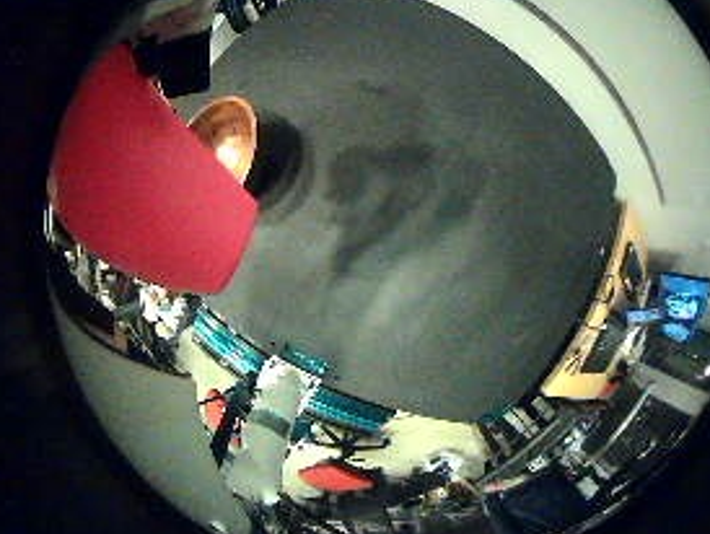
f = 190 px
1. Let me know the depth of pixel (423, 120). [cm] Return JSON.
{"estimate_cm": 26.9}
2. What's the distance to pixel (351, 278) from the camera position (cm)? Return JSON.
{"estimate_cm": 33.4}
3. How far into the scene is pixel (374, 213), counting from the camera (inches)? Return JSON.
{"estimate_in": 12.2}
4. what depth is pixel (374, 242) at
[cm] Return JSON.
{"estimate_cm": 31.9}
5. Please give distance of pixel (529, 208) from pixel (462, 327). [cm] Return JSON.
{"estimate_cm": 26.8}
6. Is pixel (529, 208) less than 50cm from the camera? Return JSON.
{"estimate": true}
